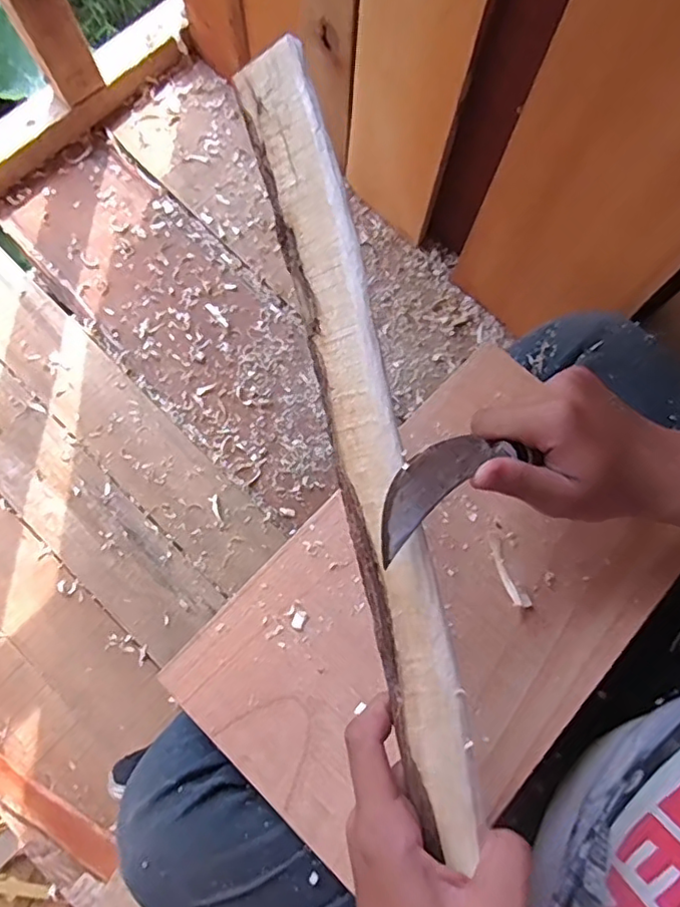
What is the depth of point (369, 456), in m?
0.275
